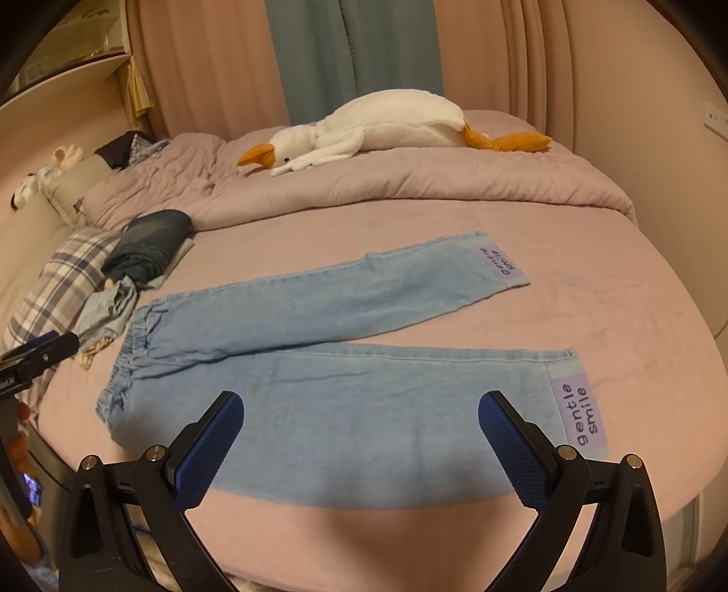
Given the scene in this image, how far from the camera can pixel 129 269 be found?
46.9 cm

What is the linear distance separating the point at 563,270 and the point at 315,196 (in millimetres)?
515

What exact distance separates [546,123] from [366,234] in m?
1.316

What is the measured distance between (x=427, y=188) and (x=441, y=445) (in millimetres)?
500

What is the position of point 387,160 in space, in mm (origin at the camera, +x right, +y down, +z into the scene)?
(57, -350, 582)

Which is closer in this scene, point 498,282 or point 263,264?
point 498,282

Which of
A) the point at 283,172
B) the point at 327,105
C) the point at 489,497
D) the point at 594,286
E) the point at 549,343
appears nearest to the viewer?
the point at 489,497

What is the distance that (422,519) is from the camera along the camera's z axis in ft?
0.605

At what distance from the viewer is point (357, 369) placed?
0.291m

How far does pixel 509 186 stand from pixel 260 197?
572mm

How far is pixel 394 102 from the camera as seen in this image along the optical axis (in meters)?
0.606

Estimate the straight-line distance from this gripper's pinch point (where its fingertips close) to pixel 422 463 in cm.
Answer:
14.1

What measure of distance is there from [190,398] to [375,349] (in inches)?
9.46

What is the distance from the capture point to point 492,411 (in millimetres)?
97

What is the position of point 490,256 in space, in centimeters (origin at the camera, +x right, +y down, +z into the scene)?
(18.7, -8.2, 37.7)

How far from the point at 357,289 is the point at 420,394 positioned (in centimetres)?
16.9

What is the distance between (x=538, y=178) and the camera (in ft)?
1.611

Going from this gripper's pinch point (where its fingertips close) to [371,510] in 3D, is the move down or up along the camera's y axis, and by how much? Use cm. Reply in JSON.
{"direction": "down", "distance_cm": 13.4}

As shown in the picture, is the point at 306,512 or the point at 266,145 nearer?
the point at 306,512

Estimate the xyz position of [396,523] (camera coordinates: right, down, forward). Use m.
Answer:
(0.028, 0.178, 0.187)

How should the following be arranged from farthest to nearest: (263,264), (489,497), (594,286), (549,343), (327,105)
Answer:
(327,105), (263,264), (594,286), (549,343), (489,497)

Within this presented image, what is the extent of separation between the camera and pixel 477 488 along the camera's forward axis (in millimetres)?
192

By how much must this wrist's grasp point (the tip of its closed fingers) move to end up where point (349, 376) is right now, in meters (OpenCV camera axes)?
(-0.016, 0.030, 0.156)

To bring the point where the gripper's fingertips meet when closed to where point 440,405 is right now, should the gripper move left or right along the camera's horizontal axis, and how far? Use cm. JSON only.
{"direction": "right", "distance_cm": 7.3}

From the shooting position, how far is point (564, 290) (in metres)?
0.327

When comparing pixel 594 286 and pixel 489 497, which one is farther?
pixel 594 286

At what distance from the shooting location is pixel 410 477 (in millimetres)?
211
